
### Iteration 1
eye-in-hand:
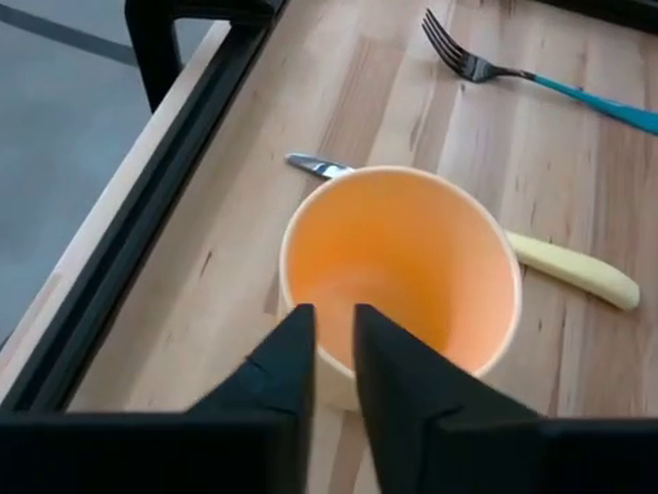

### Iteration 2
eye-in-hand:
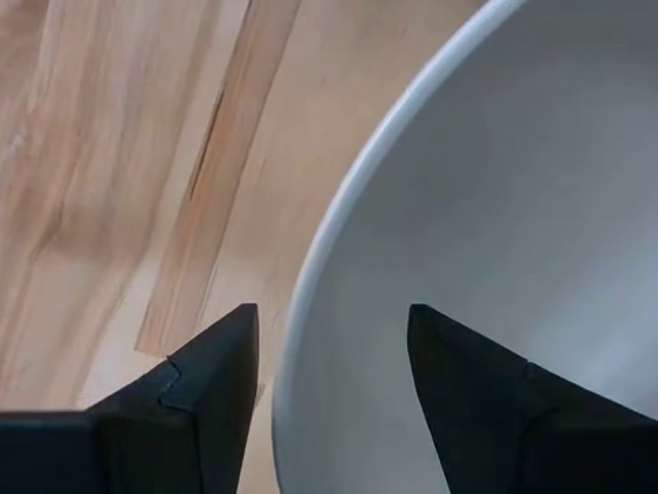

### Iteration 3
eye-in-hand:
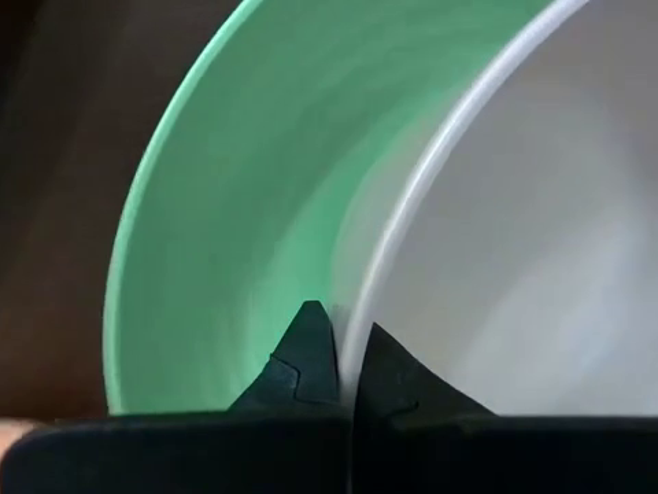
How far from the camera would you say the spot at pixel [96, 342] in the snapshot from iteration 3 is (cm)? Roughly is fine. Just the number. 14
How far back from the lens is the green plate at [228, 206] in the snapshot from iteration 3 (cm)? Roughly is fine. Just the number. 12
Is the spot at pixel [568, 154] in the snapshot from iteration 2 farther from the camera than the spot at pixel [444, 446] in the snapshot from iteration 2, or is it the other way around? spot at pixel [568, 154] in the snapshot from iteration 2
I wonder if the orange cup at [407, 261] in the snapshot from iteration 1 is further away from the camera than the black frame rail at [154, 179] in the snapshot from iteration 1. no
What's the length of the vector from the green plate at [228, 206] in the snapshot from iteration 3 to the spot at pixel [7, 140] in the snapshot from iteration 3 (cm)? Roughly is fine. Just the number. 6
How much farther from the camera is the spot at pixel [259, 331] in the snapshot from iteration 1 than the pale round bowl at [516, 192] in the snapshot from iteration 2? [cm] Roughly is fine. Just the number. 10
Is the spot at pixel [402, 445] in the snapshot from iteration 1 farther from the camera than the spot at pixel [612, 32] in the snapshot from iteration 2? no
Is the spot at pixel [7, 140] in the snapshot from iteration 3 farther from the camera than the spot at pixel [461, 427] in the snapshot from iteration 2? yes
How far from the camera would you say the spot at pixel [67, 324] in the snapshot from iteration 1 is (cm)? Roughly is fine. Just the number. 20
